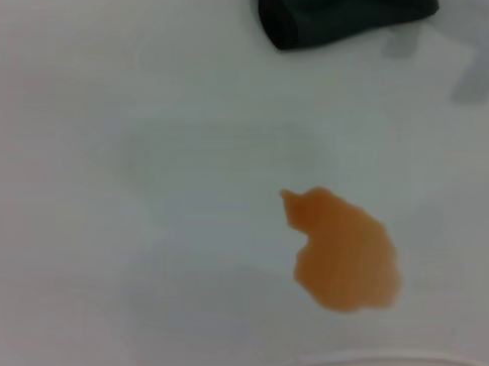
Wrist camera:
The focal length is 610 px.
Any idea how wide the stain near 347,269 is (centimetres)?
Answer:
4.4 cm
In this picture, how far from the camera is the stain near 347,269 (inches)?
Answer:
10.9 in
